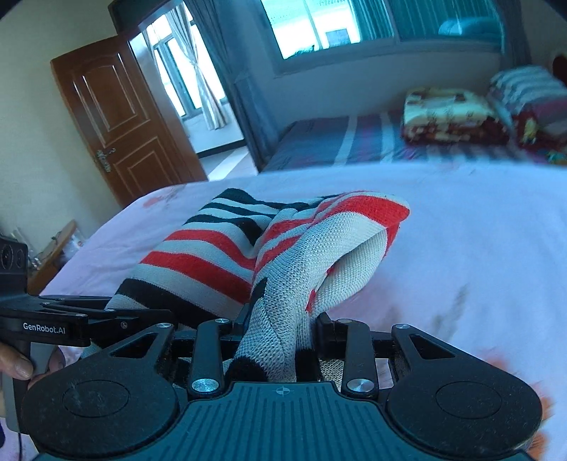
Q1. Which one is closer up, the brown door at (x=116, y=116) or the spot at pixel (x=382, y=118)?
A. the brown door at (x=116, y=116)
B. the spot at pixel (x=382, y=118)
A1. B

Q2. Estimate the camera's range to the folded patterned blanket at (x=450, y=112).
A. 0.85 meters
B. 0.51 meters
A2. A

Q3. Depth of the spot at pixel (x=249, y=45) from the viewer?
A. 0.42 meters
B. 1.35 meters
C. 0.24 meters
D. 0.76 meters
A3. B

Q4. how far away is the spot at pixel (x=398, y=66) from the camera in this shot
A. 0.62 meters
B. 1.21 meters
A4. B

